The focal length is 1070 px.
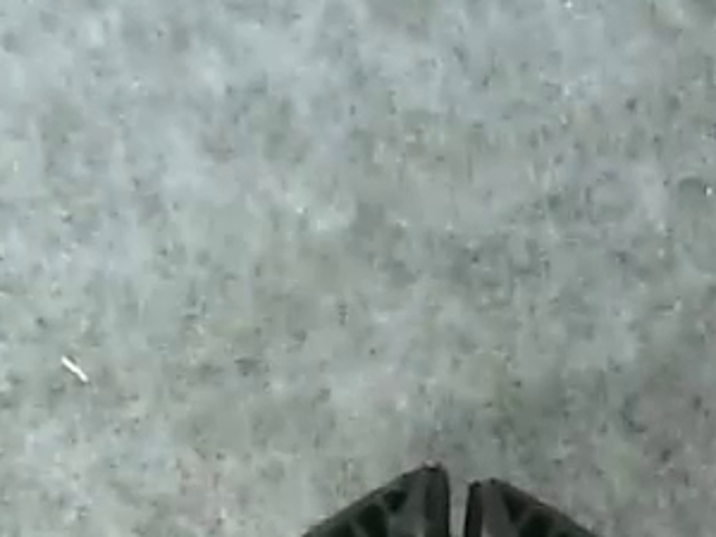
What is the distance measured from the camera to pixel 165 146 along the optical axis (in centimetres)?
14.8

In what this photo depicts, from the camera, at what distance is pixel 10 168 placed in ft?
0.489

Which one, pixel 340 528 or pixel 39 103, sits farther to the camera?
pixel 39 103

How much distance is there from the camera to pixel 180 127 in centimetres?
14.9

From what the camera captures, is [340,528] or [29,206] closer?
[340,528]

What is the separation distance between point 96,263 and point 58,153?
15 mm

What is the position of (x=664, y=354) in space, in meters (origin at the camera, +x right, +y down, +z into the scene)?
(0.040, 0.011, 0.139)

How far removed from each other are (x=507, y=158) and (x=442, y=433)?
0.038 meters

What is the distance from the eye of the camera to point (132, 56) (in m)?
0.151

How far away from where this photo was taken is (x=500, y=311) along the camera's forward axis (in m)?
0.141

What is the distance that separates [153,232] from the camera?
146 millimetres

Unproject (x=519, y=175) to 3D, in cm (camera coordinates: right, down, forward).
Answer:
(2.1, -1.3, 14.4)

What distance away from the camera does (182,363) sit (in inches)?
5.64

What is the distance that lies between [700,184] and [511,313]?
32 millimetres

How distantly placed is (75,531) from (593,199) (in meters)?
0.079

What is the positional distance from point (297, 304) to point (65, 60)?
44mm

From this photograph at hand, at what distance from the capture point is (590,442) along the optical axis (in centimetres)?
13.7

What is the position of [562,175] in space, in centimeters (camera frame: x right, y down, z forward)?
(2.7, -1.3, 14.4)

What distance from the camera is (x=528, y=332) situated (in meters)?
0.140
